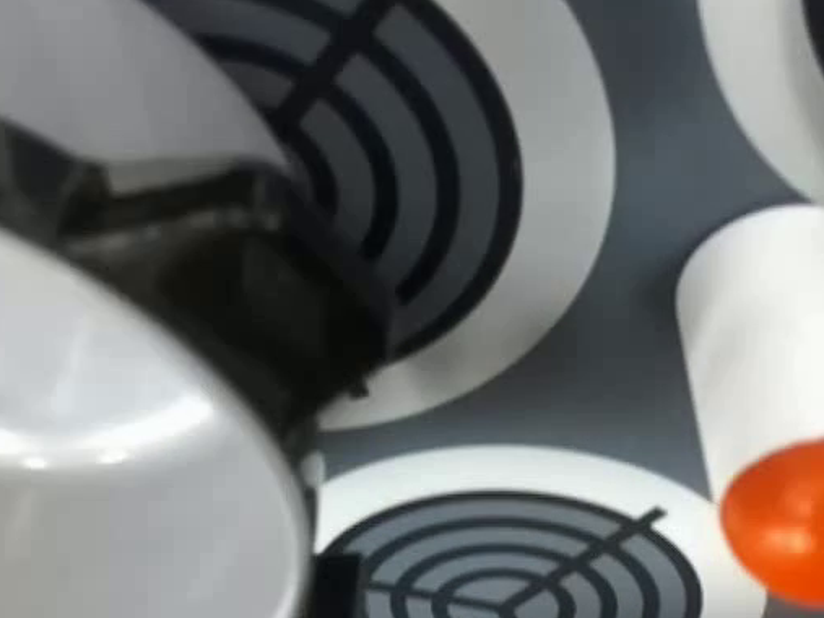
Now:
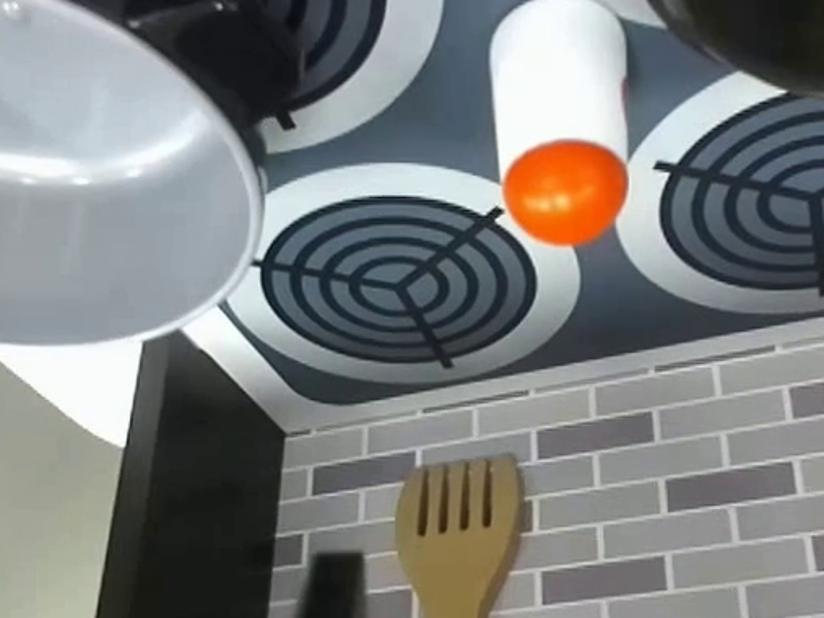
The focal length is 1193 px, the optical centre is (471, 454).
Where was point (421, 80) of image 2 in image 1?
[566, 330]
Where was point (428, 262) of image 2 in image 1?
[548, 577]
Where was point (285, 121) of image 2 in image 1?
[354, 387]
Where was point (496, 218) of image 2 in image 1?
[654, 523]
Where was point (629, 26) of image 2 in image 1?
out of view
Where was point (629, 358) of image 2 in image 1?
out of view
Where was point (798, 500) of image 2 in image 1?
out of view
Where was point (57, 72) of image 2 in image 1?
[20, 310]
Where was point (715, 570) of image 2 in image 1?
out of view
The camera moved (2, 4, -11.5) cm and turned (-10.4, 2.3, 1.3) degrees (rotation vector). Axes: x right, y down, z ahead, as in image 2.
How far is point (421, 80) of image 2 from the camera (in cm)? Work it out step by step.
In image 1: (566, 330)
Lens distortion: small
With the camera's turn undone = (566, 330) rotated by (10.4, -2.3, -1.3) degrees = (515, 103)
Disparity in x = 515 - 421 = 94 px
Pixels from centre = 515 - 471 = 44 px
Depth = (focal length × move right - pixels from centre × move ahead) / disparity = (1193 × 2 - 44 × (-11.5)) / 94 = (2386 - (-506)) / 94 = 2892 / 94 = 30.8 cm
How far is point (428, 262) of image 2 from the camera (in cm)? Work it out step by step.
In image 1: (548, 577)
Lens distortion: small
With the camera's turn undone = (548, 577) rotated by (10.4, -2.3, -1.3) degrees = (500, 359)
Disparity in y = 359 - 262 = 97 px
Pixels from centre = 359 - 454 = -95 px
Depth = (focal length × move down - pixels from centre × move ahead) / disparity = (1193 × 4 - (-95) × (-11.5)) / 97 = (4772 - 1092.5) / 97 = 3679.5 / 97 = 37.9 cm
